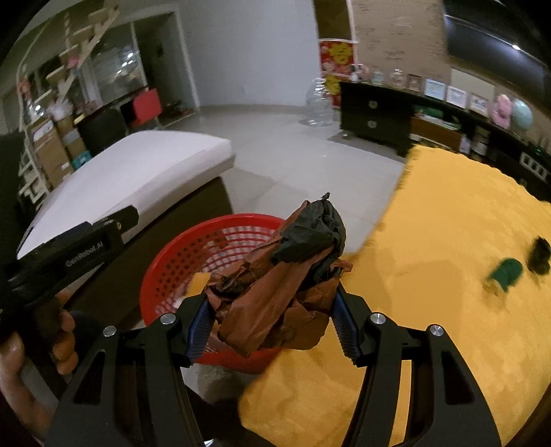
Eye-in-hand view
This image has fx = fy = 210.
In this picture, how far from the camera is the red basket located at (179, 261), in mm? 275 millimetres.
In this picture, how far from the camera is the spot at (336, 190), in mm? 975 millimetres.
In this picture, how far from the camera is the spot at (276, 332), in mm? 89 millimetres.
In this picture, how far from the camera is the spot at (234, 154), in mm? 533 millimetres.
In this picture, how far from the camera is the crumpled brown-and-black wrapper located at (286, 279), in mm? 90 millimetres.
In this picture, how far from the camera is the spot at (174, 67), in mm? 2740 millimetres.
